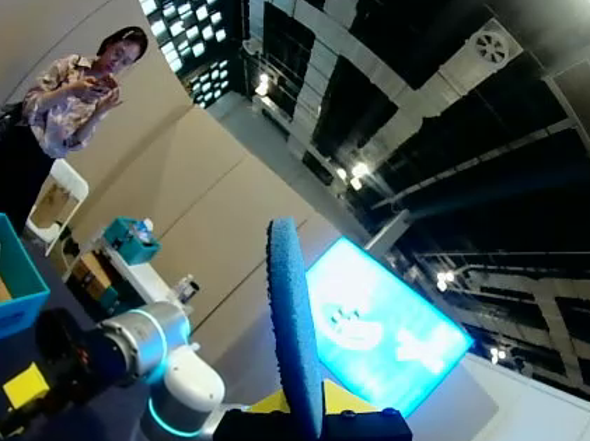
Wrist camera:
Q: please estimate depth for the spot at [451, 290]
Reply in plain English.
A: The depth is 24.1 feet.
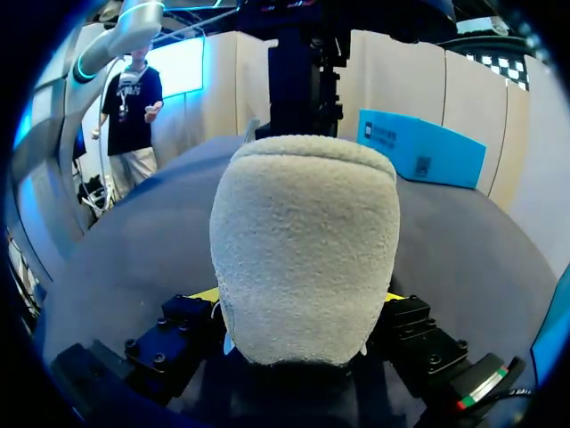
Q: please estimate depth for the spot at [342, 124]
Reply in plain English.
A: The depth is 5.1 feet.
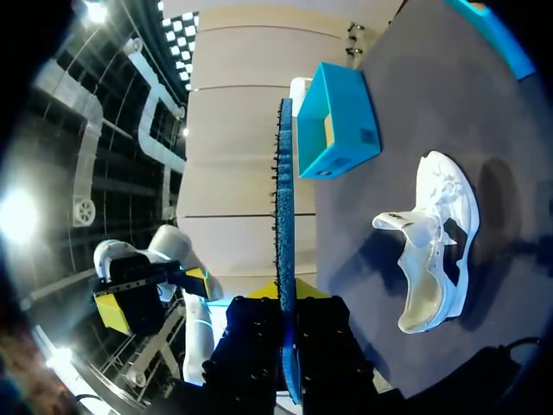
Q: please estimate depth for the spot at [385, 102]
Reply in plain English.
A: The depth is 1.2 feet.
